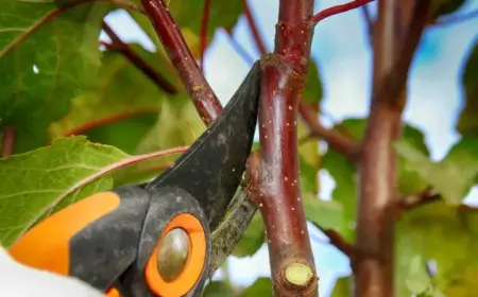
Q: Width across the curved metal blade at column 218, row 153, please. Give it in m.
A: Approximately 0.015 m
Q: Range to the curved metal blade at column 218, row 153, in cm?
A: Approximately 29.9 cm
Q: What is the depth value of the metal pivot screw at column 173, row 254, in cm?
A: Approximately 28.0 cm
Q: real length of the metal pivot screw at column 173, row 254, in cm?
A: Approximately 1.4 cm
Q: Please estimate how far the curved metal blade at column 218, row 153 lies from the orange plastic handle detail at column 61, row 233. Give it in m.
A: Approximately 0.051 m
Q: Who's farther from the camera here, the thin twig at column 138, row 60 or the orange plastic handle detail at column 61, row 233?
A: The thin twig
